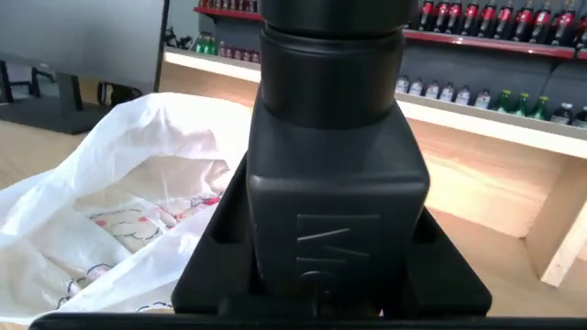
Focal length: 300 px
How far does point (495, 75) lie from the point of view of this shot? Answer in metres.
1.556
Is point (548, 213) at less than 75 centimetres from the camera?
Yep
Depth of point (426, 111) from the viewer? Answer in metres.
0.399
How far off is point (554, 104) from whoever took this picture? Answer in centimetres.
145.9
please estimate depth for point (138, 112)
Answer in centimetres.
44.8
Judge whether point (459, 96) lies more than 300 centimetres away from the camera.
Nope
